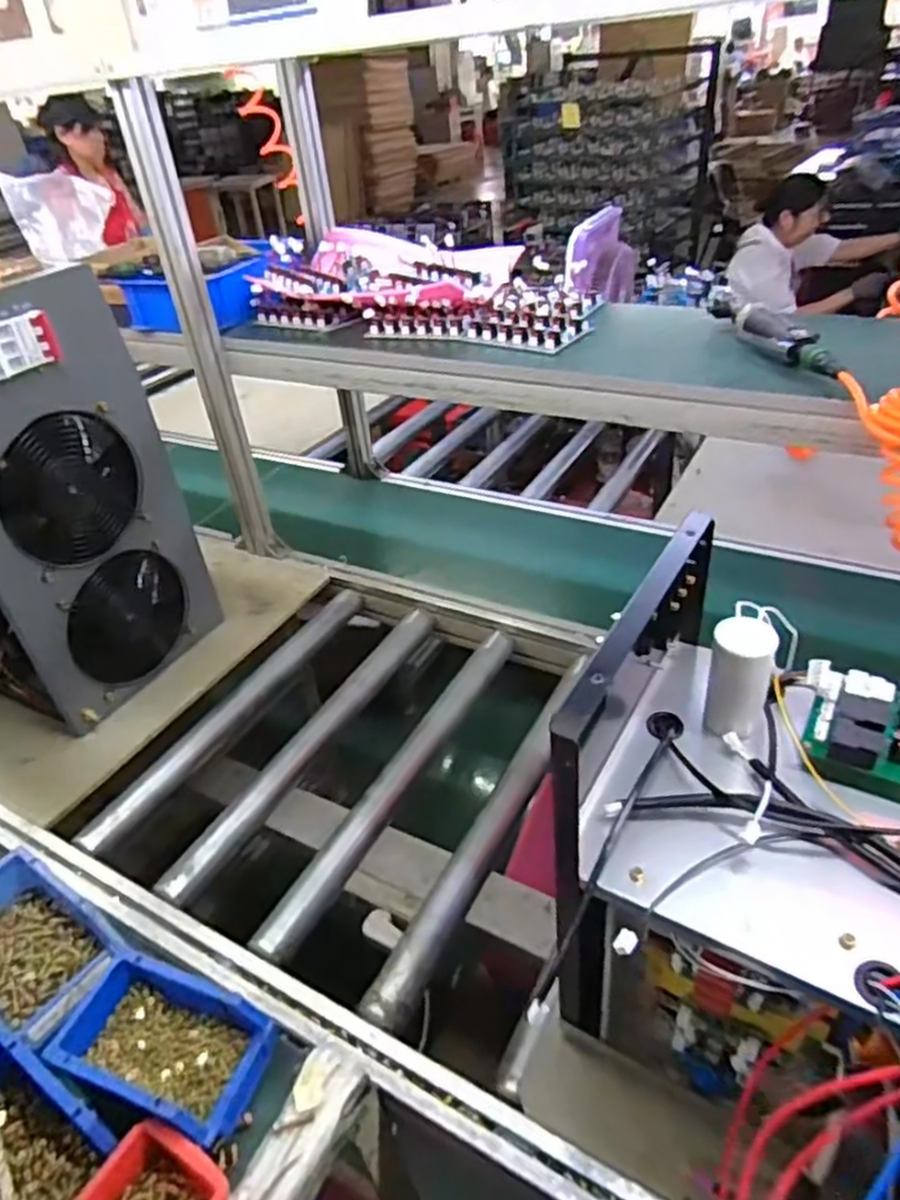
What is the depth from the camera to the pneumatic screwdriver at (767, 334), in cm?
92.1
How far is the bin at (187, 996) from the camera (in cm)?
64.4
